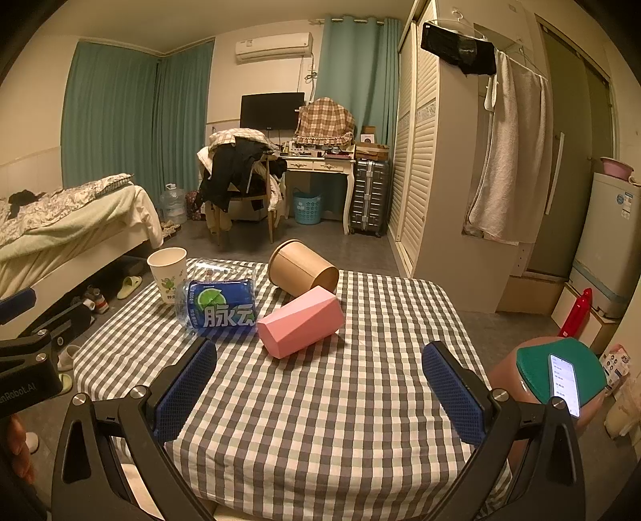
[request] Does the width of the pink block at (315, 315) exceed 2cm? Write 1 for yes and 0 for no.
[reply] 1
[request] What is the length of the pink block at (315, 315) at its widest or tallest, whichever is longer, in centimeters? Tell me briefly.
[reply] Taking its longest dimension, the pink block at (315, 315) measures about 10.4cm.
[request] What's the distance to the white paper cup at (168, 279) from the camera position, in centimeters? Tell me briefly.
[reply] From the lens, the white paper cup at (168, 279) is about 33.3cm away.
